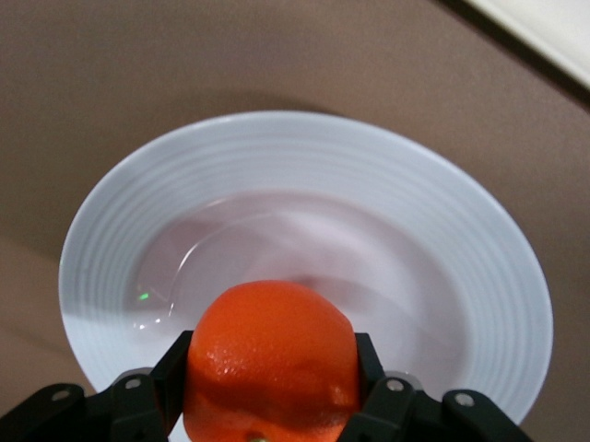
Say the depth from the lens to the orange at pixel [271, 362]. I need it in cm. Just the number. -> 11.6
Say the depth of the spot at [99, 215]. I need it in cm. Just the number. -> 14.2
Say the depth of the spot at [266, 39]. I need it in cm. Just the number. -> 13.5
